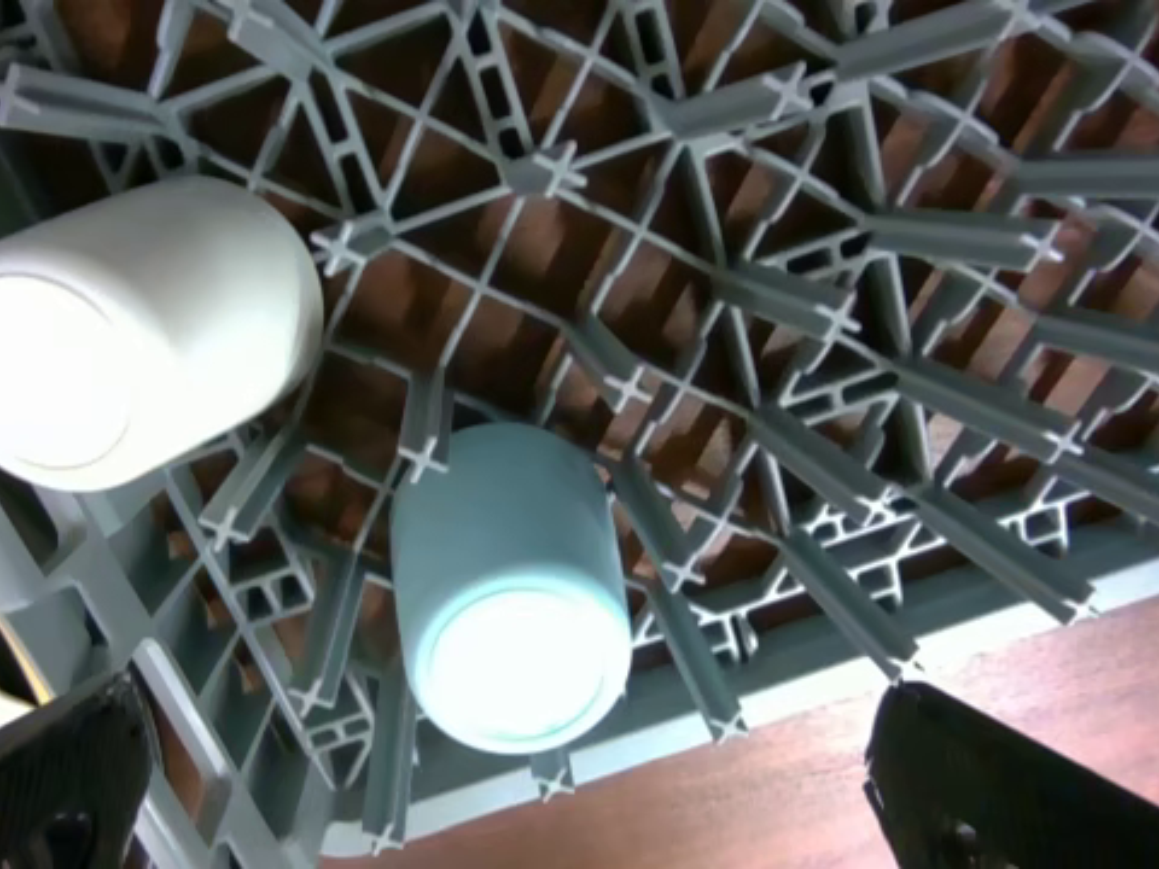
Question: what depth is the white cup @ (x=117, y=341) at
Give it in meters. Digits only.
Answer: 0.17

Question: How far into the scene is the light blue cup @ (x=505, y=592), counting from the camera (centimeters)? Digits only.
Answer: 20

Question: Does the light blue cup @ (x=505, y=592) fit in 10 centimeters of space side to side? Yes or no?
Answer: Yes

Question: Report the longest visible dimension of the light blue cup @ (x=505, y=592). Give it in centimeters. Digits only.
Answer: 10

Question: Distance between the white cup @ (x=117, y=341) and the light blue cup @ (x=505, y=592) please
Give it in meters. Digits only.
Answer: 0.11

